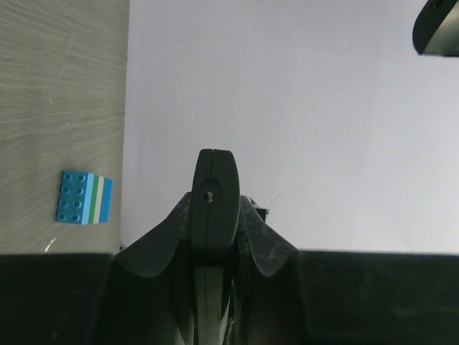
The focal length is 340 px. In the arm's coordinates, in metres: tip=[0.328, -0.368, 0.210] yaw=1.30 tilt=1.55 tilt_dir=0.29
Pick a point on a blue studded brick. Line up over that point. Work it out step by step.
Blue studded brick: pixel (85, 189)
Spot straight below the gripper: left of the image
Gap right in the image ≈ -0.102 m, after correcting for the viewing angle (in raw pixels, the point is right of the landing spot)
Gap up in the image ≈ -0.244 m
Image right, in the arm's axes = (cos(yaw), sin(yaw)) = (cos(1.30), sin(1.30)) = (0.267, 0.964)
Image up, in the arm's axes = (-sin(yaw), cos(yaw)) = (-0.964, 0.267)
Move = gap right × image right + gap up × image up = -0.102 × (0.267, 0.964) + (-0.244) × (-0.964, 0.267) = (0.208, -0.163) m
New position = tip + move = (0.328, -0.368) + (0.208, -0.163) = (0.536, -0.531) m
Length of the move = √(0.208² + (-0.163)²) = 0.264 m
Lined up before moving (within 0.02 m)? 0.264 ≥ 0.02, so no
